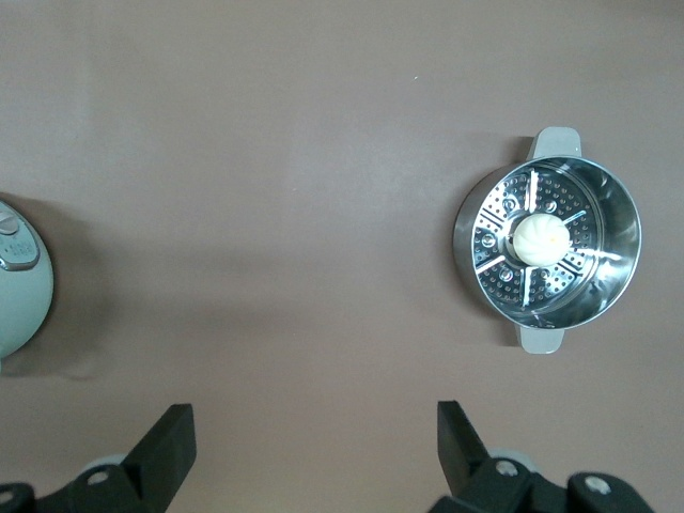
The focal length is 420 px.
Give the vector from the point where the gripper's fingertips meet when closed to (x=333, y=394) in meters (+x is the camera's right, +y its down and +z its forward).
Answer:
(-0.005, 0.152, 0.476)

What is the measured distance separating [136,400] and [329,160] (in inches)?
18.23

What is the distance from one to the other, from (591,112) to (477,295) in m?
0.32

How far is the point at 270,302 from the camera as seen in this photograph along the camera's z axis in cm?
61.8

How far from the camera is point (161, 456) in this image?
0.12m

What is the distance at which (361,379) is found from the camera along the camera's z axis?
640mm

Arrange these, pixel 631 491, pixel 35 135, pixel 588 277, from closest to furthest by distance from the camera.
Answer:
pixel 631 491 → pixel 35 135 → pixel 588 277

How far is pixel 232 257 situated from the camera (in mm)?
606

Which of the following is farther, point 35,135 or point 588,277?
point 588,277

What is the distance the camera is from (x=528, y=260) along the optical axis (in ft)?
1.97

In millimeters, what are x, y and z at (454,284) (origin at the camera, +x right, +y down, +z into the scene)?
(168, 41, 630)

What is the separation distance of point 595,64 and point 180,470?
2.373 ft

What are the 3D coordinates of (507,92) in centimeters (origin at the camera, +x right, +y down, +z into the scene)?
(23.7, -24.2, 60.0)

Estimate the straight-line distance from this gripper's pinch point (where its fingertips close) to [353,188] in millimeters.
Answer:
469

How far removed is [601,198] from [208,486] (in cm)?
74.5

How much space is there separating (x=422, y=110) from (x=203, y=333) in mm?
461

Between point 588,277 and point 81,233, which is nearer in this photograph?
point 81,233

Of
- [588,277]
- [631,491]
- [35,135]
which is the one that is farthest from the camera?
[588,277]

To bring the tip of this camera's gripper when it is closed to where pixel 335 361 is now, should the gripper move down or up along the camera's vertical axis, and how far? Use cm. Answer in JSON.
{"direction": "down", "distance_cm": 9.9}

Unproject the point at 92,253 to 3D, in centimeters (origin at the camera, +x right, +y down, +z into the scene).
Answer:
(-36.5, -0.6, 59.4)

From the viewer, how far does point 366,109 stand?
591 mm

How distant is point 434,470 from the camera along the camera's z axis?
66.5cm

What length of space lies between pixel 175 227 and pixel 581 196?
60.8 cm

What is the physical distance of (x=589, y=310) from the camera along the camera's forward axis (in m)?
0.59

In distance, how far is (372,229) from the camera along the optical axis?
0.61 m

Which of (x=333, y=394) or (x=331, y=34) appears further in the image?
(x=333, y=394)

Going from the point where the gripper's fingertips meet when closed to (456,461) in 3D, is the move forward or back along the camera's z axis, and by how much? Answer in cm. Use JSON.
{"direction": "back", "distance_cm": 4.2}
